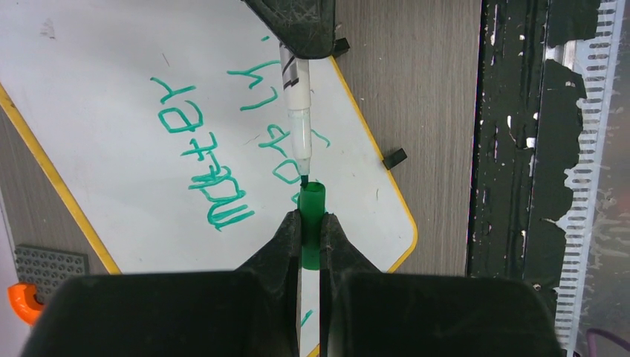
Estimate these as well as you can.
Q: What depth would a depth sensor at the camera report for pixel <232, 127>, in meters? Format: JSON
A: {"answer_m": 0.276}
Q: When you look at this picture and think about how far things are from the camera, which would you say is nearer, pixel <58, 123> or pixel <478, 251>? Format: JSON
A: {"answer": "pixel <58, 123>"}
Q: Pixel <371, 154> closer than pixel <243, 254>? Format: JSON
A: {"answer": false}
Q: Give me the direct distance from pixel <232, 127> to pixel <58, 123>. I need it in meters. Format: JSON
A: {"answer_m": 0.119}
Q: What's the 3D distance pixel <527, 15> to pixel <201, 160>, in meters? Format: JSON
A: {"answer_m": 0.364}
